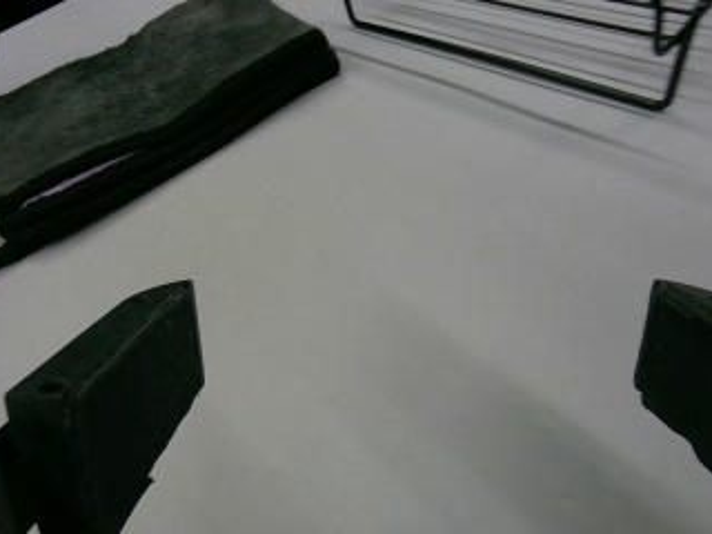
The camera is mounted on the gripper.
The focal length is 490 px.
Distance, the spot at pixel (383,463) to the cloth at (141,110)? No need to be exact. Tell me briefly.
Somewhere around 23 cm.

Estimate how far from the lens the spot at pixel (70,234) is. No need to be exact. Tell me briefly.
Estimated at 25 cm.

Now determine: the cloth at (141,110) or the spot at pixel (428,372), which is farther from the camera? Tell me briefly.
Probably the cloth at (141,110).

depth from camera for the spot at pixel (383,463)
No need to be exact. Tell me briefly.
Approximately 14 cm.

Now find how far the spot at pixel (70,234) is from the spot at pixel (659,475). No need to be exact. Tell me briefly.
I get 26 cm.

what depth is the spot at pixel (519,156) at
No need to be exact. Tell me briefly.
Somewhere near 20 cm.

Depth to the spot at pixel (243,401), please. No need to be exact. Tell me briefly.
Around 16 cm.

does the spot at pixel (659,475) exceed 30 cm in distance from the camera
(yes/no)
no

